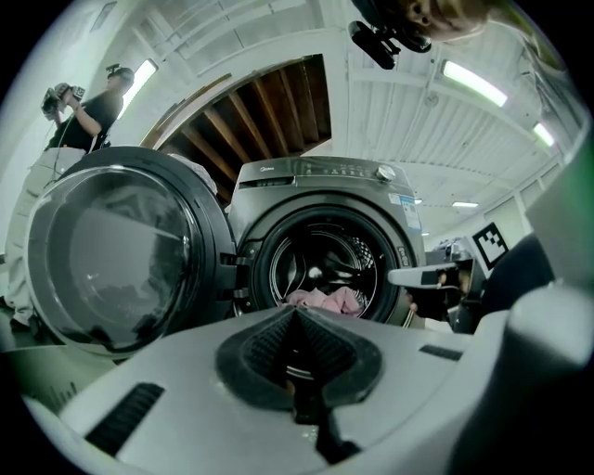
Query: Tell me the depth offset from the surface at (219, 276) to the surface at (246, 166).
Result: 18.5 centimeters
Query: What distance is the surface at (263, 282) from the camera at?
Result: 34.6 centimeters
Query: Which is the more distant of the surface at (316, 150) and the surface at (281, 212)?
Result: the surface at (316, 150)
